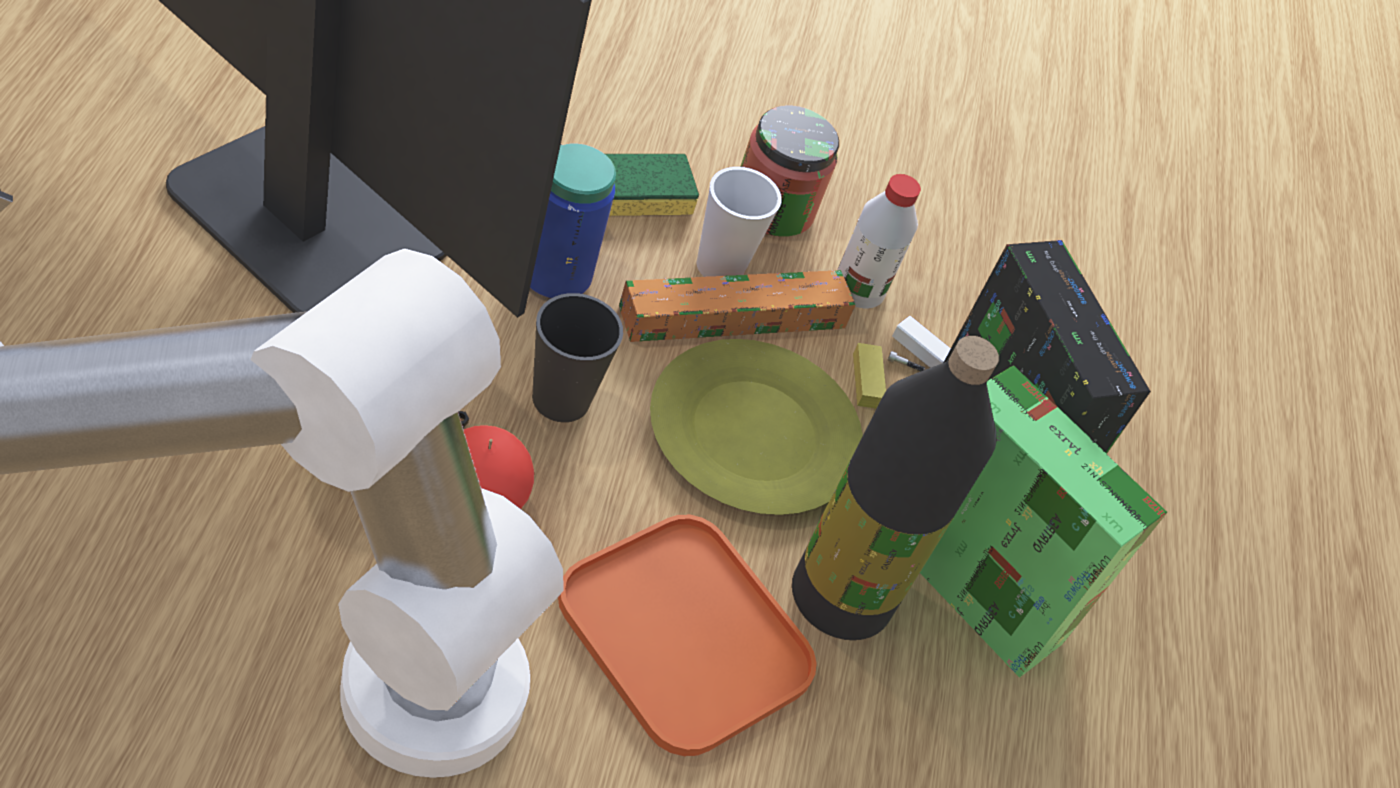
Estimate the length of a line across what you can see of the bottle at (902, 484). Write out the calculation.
Physical size ≈ 8.5 cm
Endpoints: (851, 459), (956, 512)
Size in the image = √((956 - 851)² + (512 - 459)²) = 118 px
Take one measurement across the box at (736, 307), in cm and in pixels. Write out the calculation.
Physical size ≈ 5.4 cm
Endpoints: (735, 275), (738, 334)
Size in the image = √((738 - 735)² + (334 - 275)²) = 59 px
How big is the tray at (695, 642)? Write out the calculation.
Physical size ≈ 18.3 cm
Endpoints: (622, 540), (753, 723)
Size in the image = √((753 - 622)² + (723 - 540)²) = 225 px
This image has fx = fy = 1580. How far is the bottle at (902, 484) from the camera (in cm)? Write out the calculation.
Distance from the camera = focal length × physical size / size in the image = 1580 × 8.5 / 118 = 113.8 cm
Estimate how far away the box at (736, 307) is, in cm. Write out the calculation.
Distance from the camera = focal length × physical size / size in the image = 1580 × 5.4 / 59 = 144.6 cm
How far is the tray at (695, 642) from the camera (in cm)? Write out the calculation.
Distance from the camera = focal length × physical size / size in the image = 1580 × 18.3 / 225 = 128.5 cm
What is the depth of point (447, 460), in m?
0.96
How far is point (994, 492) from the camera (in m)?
1.22
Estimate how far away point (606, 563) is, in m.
1.27
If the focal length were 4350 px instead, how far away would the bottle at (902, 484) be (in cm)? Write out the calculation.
Distance from the camera = focal length × physical size / size in the image = 4350 × 8.5 / 118 = 313.3 cm
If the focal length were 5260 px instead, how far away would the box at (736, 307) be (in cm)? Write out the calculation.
Distance from the camera = focal length × physical size / size in the image = 5260 × 5.4 / 59 = 481.4 cm
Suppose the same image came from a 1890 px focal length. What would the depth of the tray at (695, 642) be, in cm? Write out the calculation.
Distance from the camera = focal length × physical size / size in the image = 1890 × 18.3 / 225 = 153.7 cm
